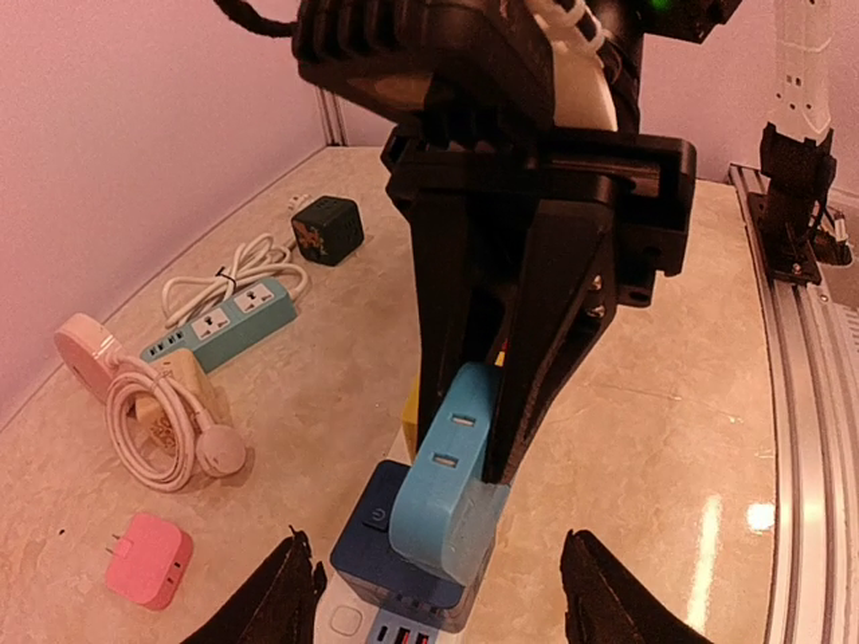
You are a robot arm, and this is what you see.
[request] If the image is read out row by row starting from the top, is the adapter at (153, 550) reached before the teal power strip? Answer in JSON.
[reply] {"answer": "no"}
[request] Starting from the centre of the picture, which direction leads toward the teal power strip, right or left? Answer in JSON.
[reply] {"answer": "left"}
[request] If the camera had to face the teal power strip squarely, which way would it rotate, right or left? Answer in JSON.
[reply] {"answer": "left"}
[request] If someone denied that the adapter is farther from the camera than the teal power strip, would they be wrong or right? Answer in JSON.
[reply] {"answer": "right"}
